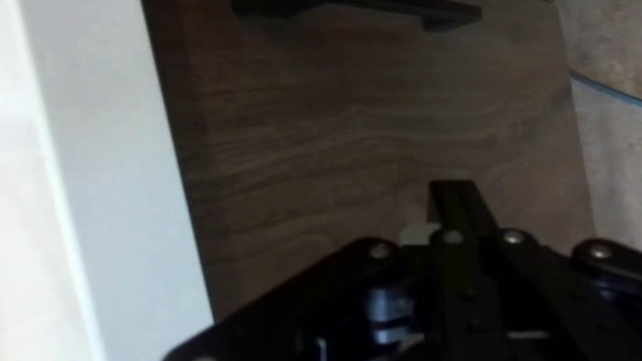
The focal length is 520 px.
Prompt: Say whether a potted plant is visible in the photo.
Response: No, there isn't one.

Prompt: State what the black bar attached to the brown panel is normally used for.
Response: It is normally gripped to pull the panel open.

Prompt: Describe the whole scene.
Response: A dark brown wood-grain panel with a black handle fills the middle, beside a pale white surface on the left. A black mechanical gripper with visible screws reaches in from the bottom, and a thin cable lies on a beige surface at the right.

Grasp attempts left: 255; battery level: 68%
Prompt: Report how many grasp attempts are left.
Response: 255 grasp attempts

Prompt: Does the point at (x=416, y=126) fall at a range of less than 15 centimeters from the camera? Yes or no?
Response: No

